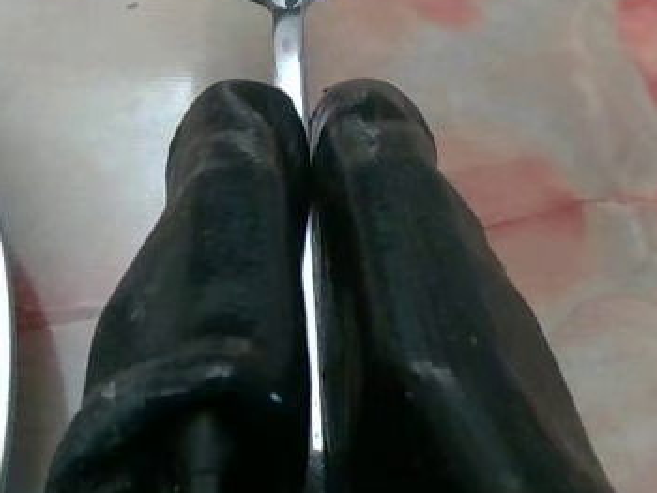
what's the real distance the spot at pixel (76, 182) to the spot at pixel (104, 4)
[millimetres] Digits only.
46
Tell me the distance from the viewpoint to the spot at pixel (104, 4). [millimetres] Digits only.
154
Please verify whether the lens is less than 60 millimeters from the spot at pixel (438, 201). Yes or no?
No.
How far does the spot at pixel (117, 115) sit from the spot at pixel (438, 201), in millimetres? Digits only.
86
